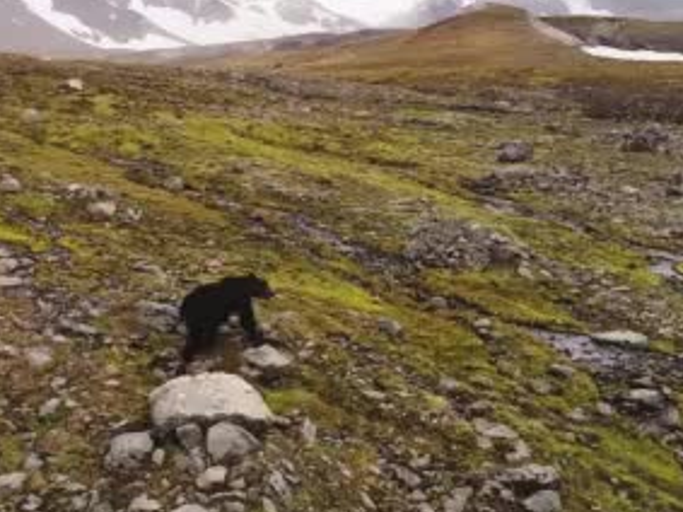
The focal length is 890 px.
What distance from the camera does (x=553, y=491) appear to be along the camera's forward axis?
1032 cm

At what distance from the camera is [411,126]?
44098mm

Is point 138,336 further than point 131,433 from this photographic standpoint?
Yes

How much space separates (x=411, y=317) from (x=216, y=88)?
3740cm

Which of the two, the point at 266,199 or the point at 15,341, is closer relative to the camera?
the point at 15,341

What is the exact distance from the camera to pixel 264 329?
13905mm

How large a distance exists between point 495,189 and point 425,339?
1588cm

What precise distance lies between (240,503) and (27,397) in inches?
148

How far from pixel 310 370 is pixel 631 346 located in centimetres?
643

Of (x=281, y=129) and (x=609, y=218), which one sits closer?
(x=609, y=218)

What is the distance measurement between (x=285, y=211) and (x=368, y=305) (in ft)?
26.7

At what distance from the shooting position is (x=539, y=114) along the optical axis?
49.6 m

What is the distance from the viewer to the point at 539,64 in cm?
7910

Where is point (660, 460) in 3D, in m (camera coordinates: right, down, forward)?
(4.07, 2.62, 11.87)

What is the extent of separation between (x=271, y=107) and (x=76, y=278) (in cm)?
3150

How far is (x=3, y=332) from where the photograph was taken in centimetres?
1307

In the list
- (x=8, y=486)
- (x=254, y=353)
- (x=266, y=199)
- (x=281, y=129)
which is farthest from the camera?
(x=281, y=129)

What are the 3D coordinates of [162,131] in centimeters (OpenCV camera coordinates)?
(-697, -484, 3403)

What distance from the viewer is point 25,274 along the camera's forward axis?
1594 centimetres

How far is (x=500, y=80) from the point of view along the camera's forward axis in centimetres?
6520

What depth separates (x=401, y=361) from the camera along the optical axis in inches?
550

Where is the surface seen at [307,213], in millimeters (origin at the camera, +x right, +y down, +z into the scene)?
(-951, -1157, 24251)

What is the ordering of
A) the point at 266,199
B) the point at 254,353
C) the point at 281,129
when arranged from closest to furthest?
the point at 254,353 → the point at 266,199 → the point at 281,129
